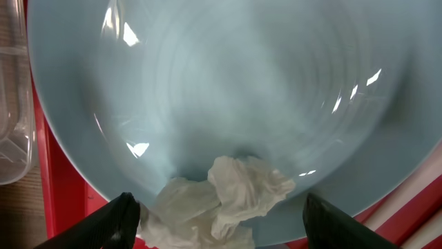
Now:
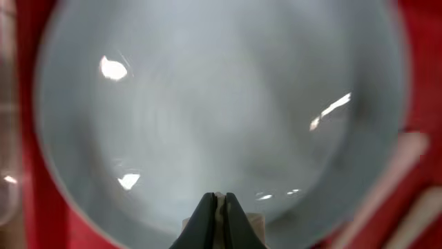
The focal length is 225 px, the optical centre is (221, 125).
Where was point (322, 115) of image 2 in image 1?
[369, 83]
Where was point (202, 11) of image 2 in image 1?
out of view
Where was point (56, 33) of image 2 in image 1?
out of view
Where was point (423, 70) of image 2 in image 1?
out of view
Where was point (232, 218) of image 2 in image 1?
on the gripper
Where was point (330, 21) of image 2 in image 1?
out of view
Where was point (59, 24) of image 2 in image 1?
out of view
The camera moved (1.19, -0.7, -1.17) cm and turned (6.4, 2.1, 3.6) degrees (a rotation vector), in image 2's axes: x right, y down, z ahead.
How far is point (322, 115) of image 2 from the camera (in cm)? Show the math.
Same point in image 1: (369, 83)
Lens distortion: small
Corrected for the turn = (369, 83) rotated by (-6.4, -2.1, -3.6) degrees = (353, 101)
Shift in x = 353 - 322 = 31 px
Pixels from centre = 353 - 221 = 132 px
Depth = (focal length × move right - pixels from centre × move ahead) / shift = (225 × 1.19 - 132 × (-1.17)) / 31 = (267.75 - (-154.44)) / 31 = 422.19 / 31 = 13.6 cm
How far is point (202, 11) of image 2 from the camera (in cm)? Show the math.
Same point in image 1: out of view, so can't triangulate
Depth by eye ≈ 10.4 cm
